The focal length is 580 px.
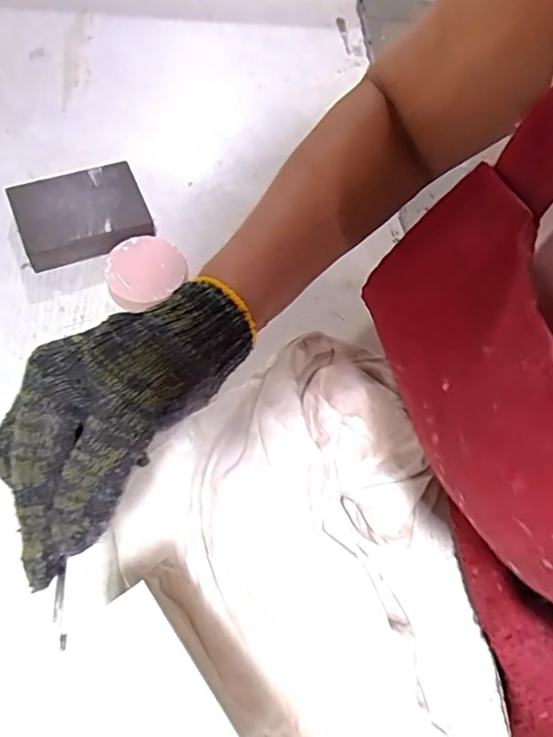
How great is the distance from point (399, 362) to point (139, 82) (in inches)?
18.65

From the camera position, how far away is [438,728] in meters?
0.340

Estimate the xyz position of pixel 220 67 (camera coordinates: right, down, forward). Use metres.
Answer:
(-0.058, -0.308, 0.592)

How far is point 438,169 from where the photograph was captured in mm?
381

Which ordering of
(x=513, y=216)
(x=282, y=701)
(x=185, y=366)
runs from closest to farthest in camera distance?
1. (x=513, y=216)
2. (x=185, y=366)
3. (x=282, y=701)

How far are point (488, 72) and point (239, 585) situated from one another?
301 millimetres

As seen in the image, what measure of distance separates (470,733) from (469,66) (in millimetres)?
366

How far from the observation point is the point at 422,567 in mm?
388

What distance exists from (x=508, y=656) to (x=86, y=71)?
61.6 centimetres

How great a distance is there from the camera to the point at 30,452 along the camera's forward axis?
0.241 metres

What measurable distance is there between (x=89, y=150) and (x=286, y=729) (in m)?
0.485

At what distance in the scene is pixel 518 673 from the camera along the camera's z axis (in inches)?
13.54

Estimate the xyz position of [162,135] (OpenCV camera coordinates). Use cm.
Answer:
(-10.7, -21.8, 54.2)

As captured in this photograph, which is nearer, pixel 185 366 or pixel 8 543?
pixel 185 366

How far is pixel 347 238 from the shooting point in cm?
34.9

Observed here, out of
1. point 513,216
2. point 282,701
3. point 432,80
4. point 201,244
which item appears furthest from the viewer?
point 201,244

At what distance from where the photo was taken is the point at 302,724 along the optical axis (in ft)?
1.101

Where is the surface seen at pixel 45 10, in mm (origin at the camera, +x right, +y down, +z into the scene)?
(-247, -384, 620)

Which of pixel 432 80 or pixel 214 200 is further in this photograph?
pixel 214 200

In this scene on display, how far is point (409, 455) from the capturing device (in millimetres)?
359

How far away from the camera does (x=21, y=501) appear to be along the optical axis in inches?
9.43

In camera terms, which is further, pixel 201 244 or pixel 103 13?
pixel 103 13

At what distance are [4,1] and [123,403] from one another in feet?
2.000
